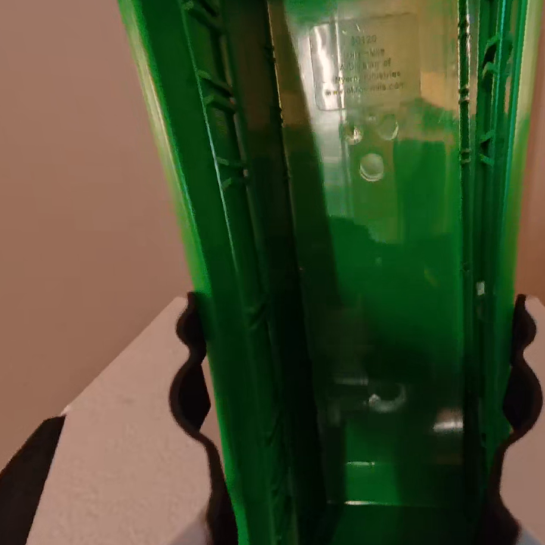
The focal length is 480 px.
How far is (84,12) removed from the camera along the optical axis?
0.924 feet

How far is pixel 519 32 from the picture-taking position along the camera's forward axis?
0.108m

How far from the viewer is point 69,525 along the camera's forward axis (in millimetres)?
71

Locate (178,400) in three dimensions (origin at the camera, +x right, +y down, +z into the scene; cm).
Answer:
(-1.7, 2.6, 9.5)

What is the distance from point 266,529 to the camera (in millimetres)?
166

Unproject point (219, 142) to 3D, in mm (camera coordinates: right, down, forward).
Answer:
(-13, -36, 153)

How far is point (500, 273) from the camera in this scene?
0.390 ft

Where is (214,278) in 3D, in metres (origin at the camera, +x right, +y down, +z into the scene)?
(-0.014, 0.003, 0.142)

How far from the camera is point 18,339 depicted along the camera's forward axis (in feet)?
1.127

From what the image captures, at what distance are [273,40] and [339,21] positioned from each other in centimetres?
2.5

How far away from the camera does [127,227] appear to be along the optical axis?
30.4cm

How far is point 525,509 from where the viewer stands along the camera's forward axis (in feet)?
0.200

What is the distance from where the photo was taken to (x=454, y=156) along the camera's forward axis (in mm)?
180
